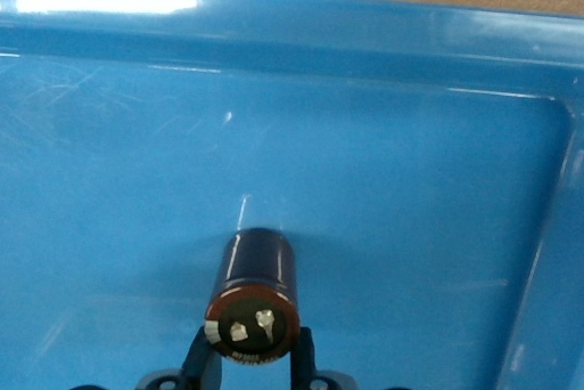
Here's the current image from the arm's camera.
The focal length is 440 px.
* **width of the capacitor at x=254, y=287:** 2.7 centimeters
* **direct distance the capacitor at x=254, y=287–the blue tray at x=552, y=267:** 12.5 centimeters
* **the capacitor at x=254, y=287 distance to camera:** 13.4 centimeters
